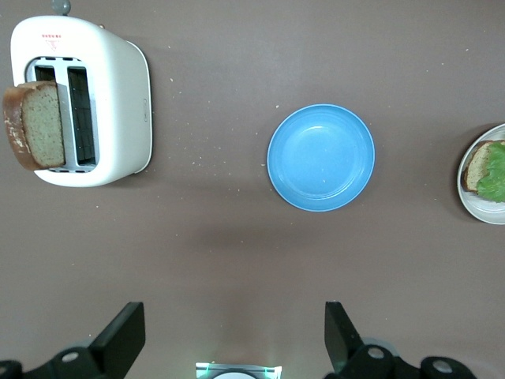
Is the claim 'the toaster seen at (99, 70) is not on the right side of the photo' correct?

yes

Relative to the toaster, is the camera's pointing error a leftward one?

no

